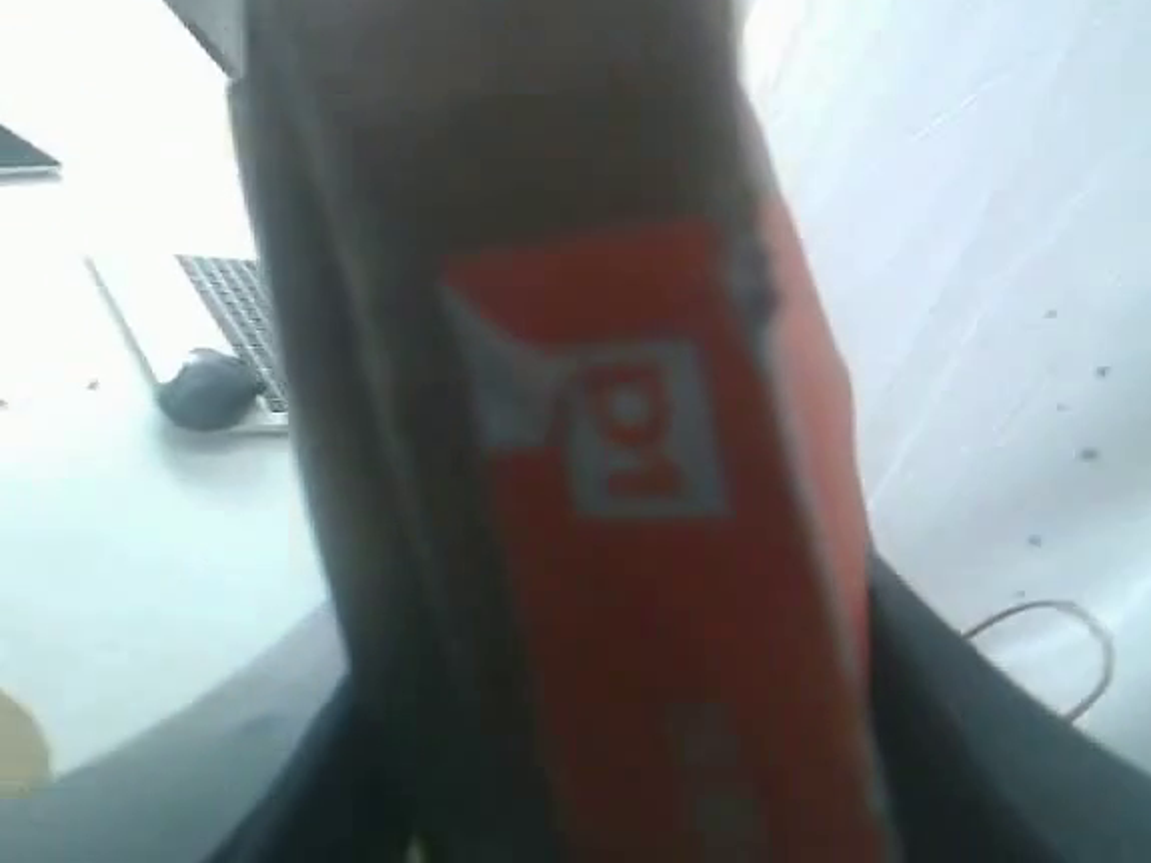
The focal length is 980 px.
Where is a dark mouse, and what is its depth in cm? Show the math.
Pixel: (211, 393)
Edges: (182, 368), (239, 421)
Apparent size = √((239 − 182)² + (421 − 368)²) = 78 px
True size ≈ 7.1 cm
Depth = focal length × true size ÷ apparent size = 980 × 7.1 ÷ 78 = 89.2 cm
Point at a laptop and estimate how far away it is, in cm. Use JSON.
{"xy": [175, 303], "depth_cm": 101.1}
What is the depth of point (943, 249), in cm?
80.3
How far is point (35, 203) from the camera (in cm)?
107.5
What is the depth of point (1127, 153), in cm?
70.6
